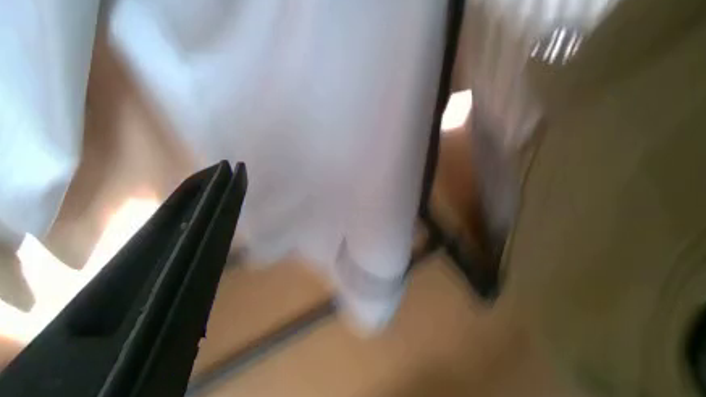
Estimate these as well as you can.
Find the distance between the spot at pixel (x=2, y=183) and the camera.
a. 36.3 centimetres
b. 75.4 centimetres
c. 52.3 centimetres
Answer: c
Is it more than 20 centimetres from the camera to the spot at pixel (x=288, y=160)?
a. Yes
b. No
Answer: a
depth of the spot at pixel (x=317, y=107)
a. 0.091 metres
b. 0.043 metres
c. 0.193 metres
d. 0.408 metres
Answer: d
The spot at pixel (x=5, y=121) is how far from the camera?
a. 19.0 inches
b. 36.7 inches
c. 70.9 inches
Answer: a
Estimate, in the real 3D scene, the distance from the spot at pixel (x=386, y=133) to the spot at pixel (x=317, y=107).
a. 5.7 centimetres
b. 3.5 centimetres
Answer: a
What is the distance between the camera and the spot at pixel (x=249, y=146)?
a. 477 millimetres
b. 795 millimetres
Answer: a
